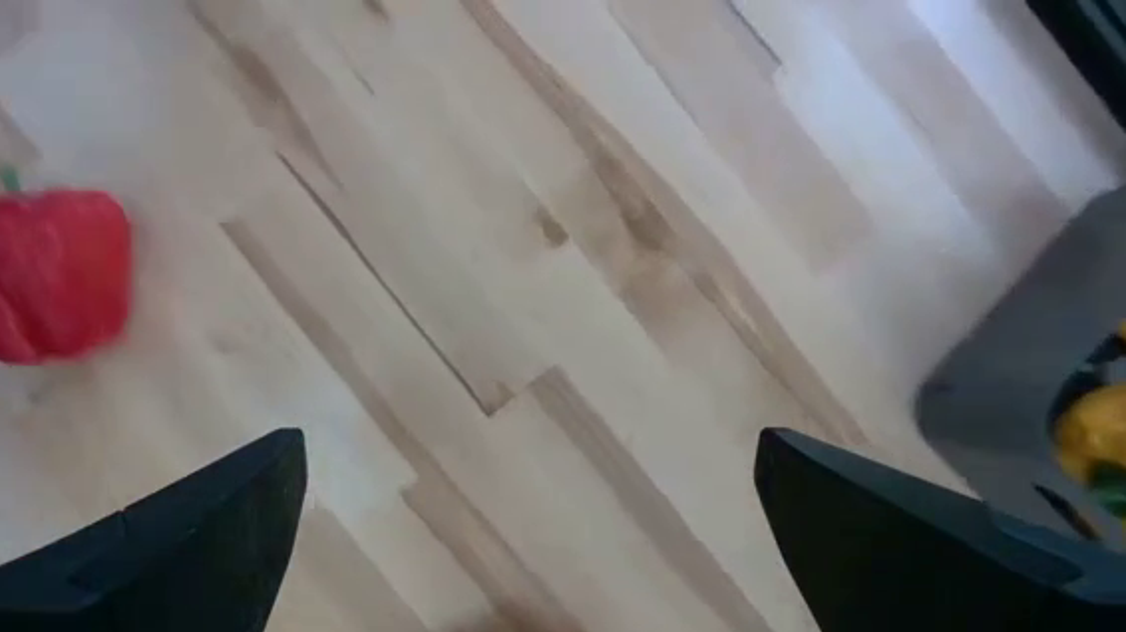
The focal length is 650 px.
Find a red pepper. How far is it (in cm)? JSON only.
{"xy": [26, 255], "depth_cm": 25.2}
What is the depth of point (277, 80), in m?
0.318
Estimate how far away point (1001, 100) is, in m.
0.339
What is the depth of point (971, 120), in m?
0.338
